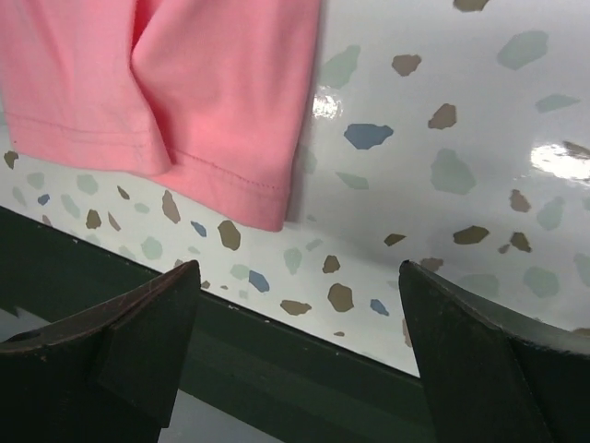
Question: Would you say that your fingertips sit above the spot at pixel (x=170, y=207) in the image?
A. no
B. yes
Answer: A.

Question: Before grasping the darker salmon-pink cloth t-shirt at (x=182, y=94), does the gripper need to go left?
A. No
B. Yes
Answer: B.

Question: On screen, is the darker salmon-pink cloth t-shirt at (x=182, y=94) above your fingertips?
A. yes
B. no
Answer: A.

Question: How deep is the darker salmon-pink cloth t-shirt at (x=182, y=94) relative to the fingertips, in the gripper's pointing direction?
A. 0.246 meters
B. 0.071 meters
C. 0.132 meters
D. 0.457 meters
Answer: B.

